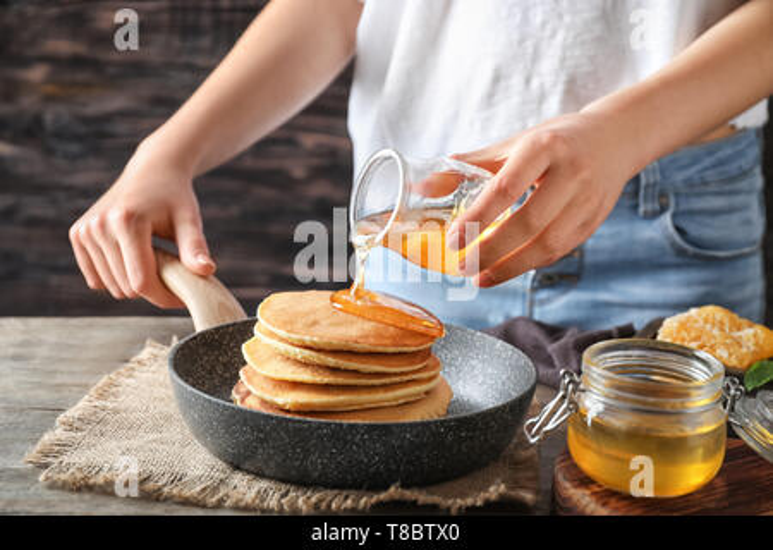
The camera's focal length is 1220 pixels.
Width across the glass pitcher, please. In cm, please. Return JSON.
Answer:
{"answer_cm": 6.2}
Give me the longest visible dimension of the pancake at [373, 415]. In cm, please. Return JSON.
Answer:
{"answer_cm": 13.3}
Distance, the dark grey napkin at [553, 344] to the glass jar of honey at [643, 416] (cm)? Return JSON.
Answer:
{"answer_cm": 24.4}
